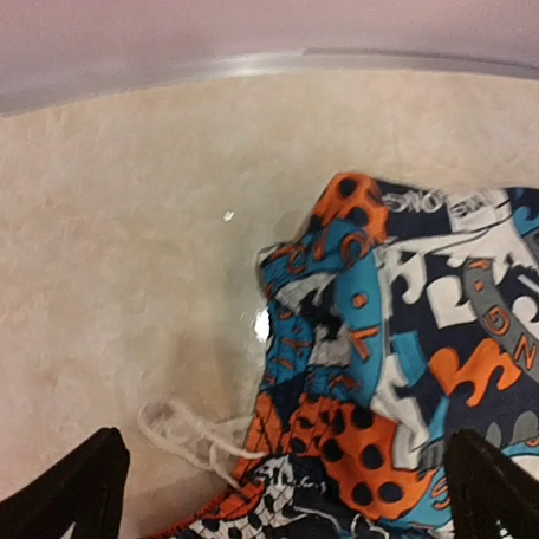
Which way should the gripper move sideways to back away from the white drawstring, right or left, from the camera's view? right
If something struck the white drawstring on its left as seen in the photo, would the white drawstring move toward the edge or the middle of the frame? the middle
